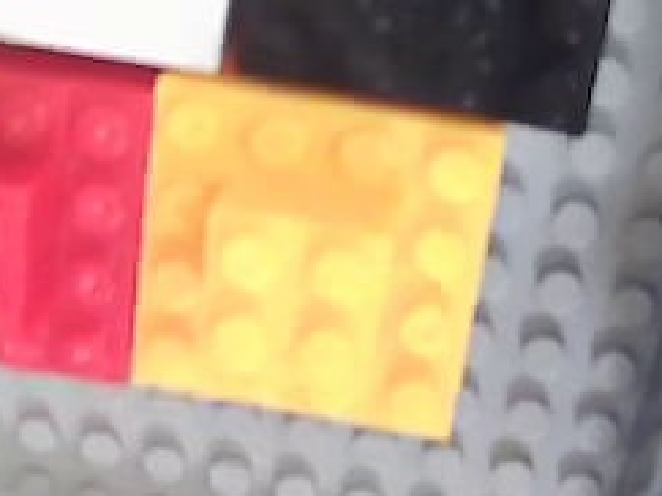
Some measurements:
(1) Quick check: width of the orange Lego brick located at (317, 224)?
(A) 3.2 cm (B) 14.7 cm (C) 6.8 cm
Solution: (A) 3.2 cm
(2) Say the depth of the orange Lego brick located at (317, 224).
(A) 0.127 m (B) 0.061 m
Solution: (A) 0.127 m
